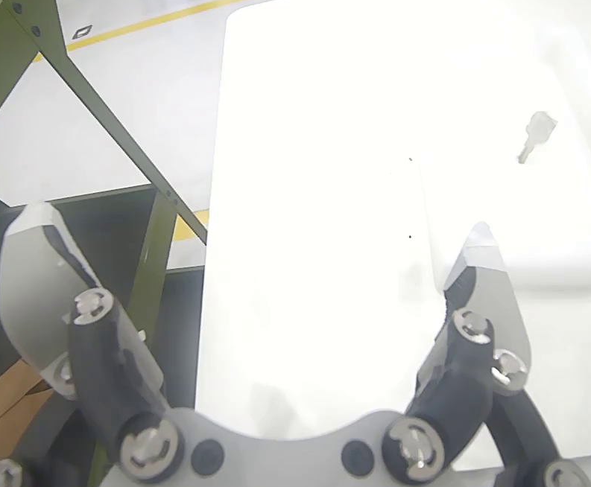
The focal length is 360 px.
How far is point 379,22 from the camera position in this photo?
0.450 m

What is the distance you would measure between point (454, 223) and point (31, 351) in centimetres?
29.1

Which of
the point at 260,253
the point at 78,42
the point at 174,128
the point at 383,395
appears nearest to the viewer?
the point at 383,395

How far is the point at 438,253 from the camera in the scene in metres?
0.289

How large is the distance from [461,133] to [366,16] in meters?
0.256

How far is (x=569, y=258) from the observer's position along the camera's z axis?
0.254 metres

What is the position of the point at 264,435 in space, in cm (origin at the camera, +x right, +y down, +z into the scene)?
(-2.2, 13.6, 26.1)

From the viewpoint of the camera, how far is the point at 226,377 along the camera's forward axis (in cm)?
28.5

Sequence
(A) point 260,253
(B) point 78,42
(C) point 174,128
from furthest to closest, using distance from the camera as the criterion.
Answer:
(B) point 78,42, (C) point 174,128, (A) point 260,253

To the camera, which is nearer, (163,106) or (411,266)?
(411,266)

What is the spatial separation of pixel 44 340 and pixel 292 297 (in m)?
0.225

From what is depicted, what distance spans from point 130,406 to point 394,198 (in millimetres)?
290

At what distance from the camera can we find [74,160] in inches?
59.97

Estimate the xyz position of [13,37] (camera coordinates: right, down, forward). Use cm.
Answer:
(-27.7, -20.0, 31.3)

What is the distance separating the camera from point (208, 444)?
0.064 m

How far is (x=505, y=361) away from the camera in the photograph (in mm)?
90

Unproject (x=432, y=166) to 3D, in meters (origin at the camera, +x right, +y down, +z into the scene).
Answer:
(0.127, -0.071, 0.327)

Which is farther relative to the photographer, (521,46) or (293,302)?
(521,46)

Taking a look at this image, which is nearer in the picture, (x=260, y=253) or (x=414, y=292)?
(x=414, y=292)

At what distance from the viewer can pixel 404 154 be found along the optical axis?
343 millimetres

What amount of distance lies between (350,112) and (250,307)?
23.3cm

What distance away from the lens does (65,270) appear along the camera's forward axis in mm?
93

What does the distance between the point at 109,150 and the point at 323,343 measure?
1561 mm
